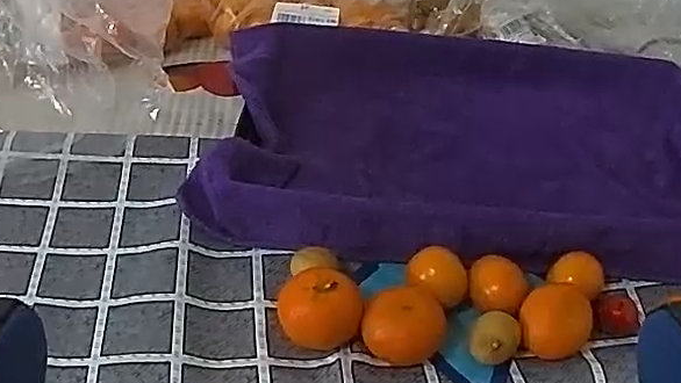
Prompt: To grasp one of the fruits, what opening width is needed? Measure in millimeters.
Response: 42 millimetres

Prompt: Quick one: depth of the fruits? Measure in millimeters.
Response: 332 millimetres

